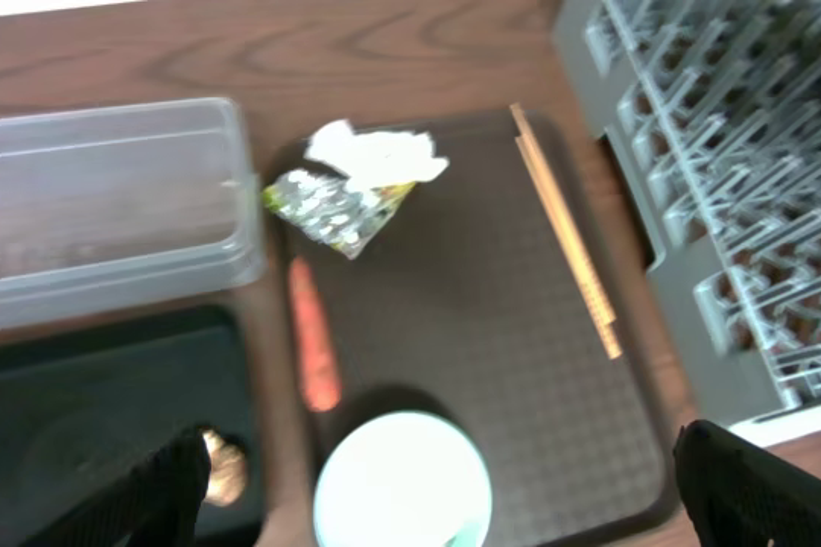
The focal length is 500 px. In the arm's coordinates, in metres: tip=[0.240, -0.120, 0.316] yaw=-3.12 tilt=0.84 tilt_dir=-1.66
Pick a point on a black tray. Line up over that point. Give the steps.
Black tray: pixel (76, 400)
Where the gripper would land: (391, 462)
Gap right in the image ~ -0.248 m
Gap up in the image ~ 0.043 m
Image right, in the arm's axes = (cos(yaw), sin(yaw)) = (cos(-3.12), sin(-3.12)) = (-1.000, -0.022)
Image up, in the arm's axes = (-sin(yaw), cos(yaw)) = (0.022, -1.000)
Move = gap right * image right + gap up * image up = -0.248 * (-1.000, -0.022) + 0.043 * (0.022, -1.000) = (0.249, -0.038) m
New position = tip + move = (0.240, -0.120) + (0.249, -0.038) = (0.489, -0.158) m
Length of the move = sqrt(0.249**2 + (-0.038)**2) = 0.252 m
Lined up already (within 0.02 m)? 0.252 >= 0.02, so no
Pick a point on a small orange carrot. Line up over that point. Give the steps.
Small orange carrot: pixel (320, 379)
Where the gripper would land: (391, 462)
Gap right in the image ~ -0.058 m
Gap up in the image ~ 0.060 m
Image right, in the arm's axes = (cos(yaw), sin(yaw)) = (cos(-3.12), sin(-3.12)) = (-1.000, -0.022)
Image up, in the arm's axes = (-sin(yaw), cos(yaw)) = (0.022, -1.000)
Move = gap right * image right + gap up * image up = -0.058 * (-1.000, -0.022) + 0.060 * (0.022, -1.000) = (0.059, -0.059) m
New position = tip + move = (0.240, -0.120) + (0.059, -0.059) = (0.299, -0.179) m
Length of the move = sqrt(0.059**2 + (-0.059)**2) = 0.083 m
Lined up already (within 0.02 m)? 0.083 >= 0.02, so no
